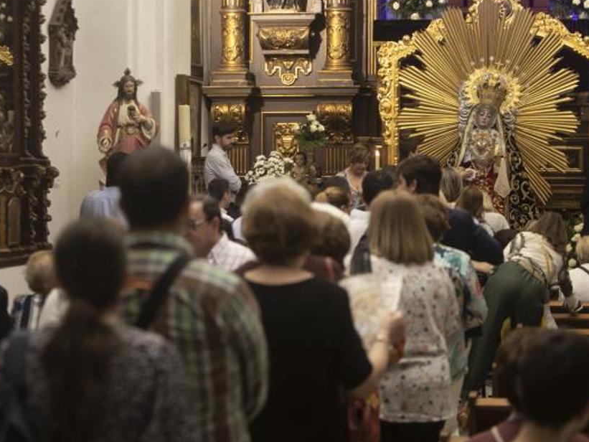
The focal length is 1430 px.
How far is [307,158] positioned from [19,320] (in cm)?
1114

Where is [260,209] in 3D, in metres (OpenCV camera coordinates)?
(-0.10, -0.03, 4.15)

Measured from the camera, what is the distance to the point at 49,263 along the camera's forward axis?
6.41 m

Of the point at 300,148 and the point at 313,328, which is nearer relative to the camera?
the point at 313,328

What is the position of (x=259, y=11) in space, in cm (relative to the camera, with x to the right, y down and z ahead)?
(-46, -275, 1884)

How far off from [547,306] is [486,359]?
0.49 metres

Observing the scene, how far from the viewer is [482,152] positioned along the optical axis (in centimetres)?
1660

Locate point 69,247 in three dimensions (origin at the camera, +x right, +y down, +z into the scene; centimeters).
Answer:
(-48, 6, 309)

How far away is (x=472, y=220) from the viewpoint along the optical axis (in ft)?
25.9

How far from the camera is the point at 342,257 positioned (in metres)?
5.31

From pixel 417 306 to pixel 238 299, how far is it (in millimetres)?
2161

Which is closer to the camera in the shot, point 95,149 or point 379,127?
point 95,149

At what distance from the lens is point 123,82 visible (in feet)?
46.5

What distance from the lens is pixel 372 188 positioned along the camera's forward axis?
303 inches

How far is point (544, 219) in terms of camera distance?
828cm

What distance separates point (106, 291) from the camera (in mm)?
3087

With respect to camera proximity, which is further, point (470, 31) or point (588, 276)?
point (470, 31)

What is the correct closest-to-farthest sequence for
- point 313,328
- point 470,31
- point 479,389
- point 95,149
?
point 313,328
point 479,389
point 95,149
point 470,31

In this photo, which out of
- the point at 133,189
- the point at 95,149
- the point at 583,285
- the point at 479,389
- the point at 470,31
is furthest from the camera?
the point at 470,31

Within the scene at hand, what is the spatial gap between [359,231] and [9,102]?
22.2 ft

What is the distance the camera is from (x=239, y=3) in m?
19.1

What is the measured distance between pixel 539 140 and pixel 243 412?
14657 mm

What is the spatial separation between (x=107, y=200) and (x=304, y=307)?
5672 mm
